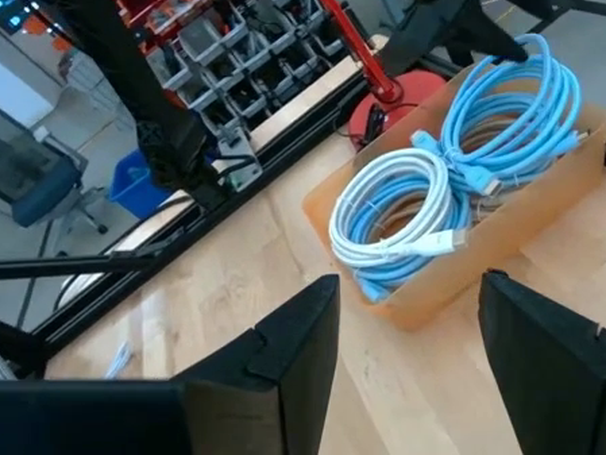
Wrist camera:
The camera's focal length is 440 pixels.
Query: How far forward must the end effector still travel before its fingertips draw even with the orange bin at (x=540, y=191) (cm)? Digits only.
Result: 25.3
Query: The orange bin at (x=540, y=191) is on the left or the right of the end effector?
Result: right
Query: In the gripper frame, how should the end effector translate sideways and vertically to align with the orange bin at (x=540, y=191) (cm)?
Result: right 13.6 and down 5.4
